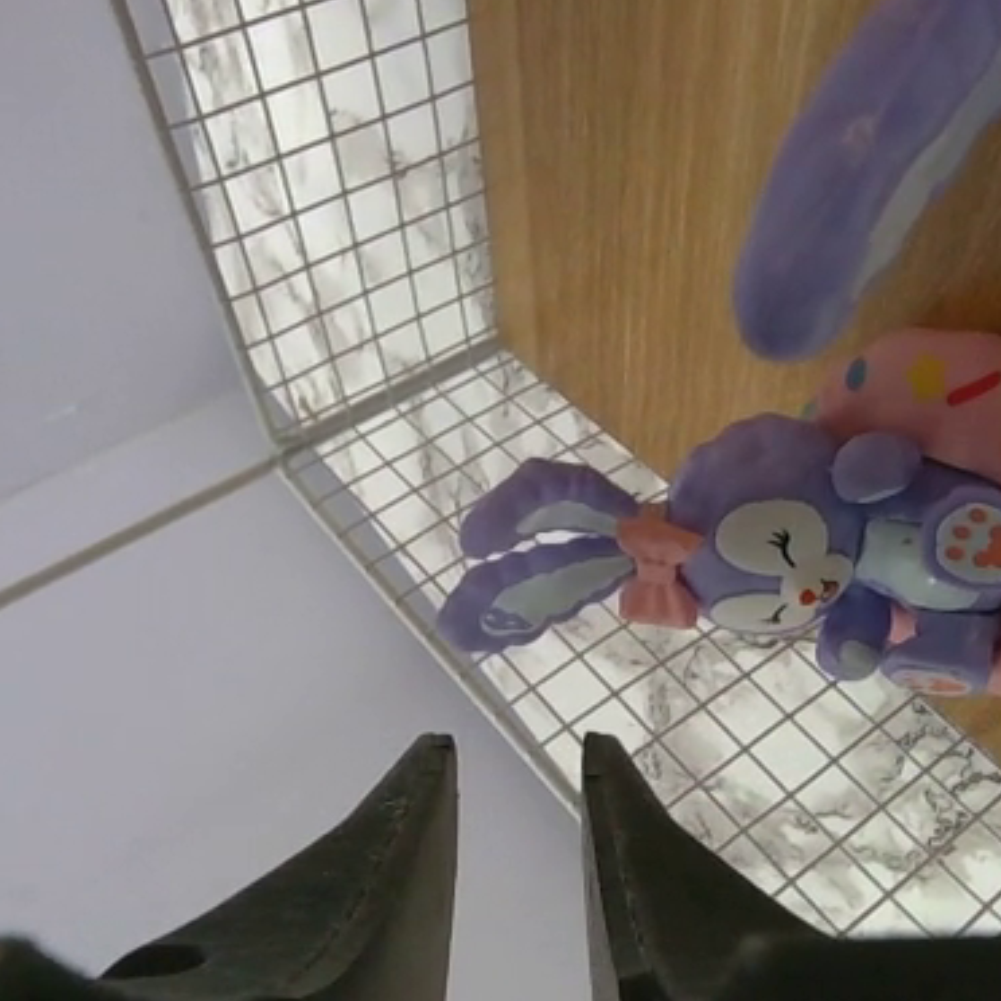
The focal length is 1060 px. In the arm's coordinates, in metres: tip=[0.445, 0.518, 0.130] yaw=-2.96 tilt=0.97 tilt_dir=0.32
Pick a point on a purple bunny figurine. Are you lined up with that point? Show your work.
Purple bunny figurine: at (827, 552)
Spot straight below the gripper: (752, 617)
Gap right in the image ≈ 0.003 m
Gap up in the image ≈ 0.013 m
Image right, in the arm's axes = (cos(yaw), sin(yaw)) = (cos(-2.96), sin(-2.96)) = (-0.984, -0.181)
Image up, in the arm's axes = (-sin(yaw), cos(yaw)) = (0.181, -0.984)
Move = gap right × image right + gap up × image up = 0.003 × (-0.984, -0.181) + 0.013 × (0.181, -0.984) = (-0.001, -0.013) m
New position = tip + move = (0.445, 0.518) + (-0.001, -0.013) = (0.444, 0.505) m
Length of the move = √((-0.001)² + (-0.013)²) = 0.013 m
Lined up (within 0.02 m)? 0.013 < 0.02, so yes
